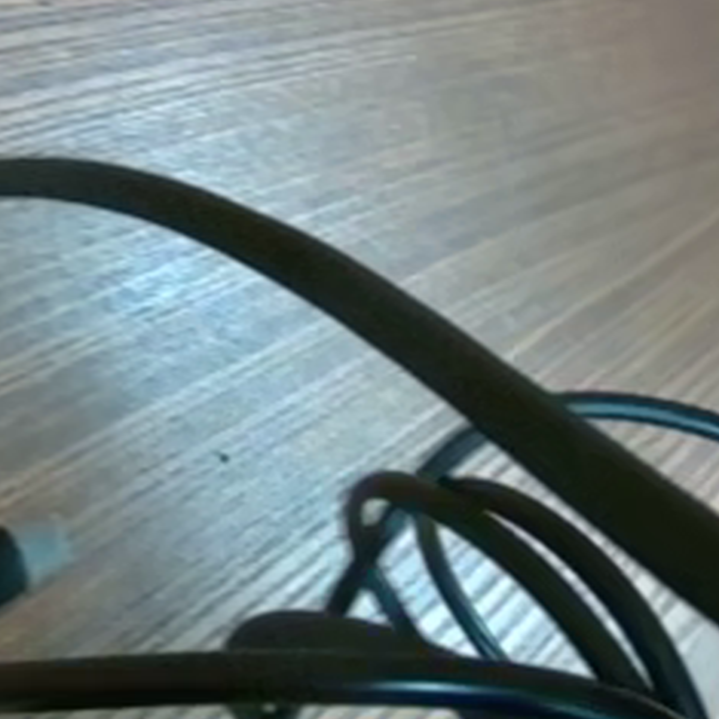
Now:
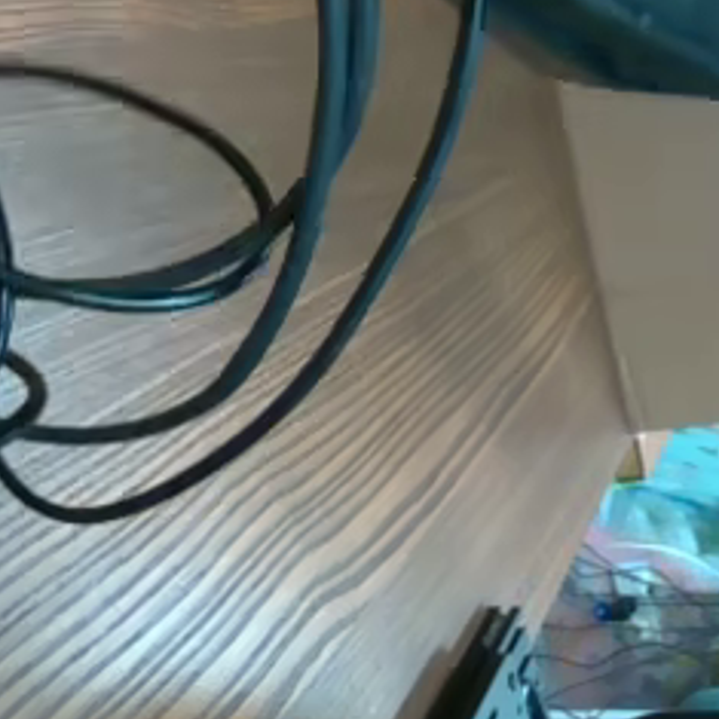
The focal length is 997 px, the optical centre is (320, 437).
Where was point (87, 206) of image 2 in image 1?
[455, 146]
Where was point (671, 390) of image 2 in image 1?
out of view
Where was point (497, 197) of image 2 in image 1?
out of view
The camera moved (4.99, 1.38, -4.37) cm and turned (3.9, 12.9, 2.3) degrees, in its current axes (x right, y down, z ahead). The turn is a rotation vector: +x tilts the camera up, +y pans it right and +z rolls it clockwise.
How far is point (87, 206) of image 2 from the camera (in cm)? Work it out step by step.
Match in image 1: (455, 146)
Lens distortion: small
With the camera's turn undone = (455, 146) rotated by (-3.9, -12.9, -2.3) degrees = (219, 219)
Shift in x = 219 - 87 = 132 px
Pixels from centre = 219 - 320 = -101 px
Depth = (focal length * move right - pixels from centre * move ahead) / shift = (997 * 4.99 - (-101) * (-4.37)) / 132 = (4975.03 - 441.37) / 132 = 4533.66 / 132 = 34.3 cm
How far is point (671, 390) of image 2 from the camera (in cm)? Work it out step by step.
Match in image 1: out of view, so can't triangulate
Estimated depth: about 89.5 cm
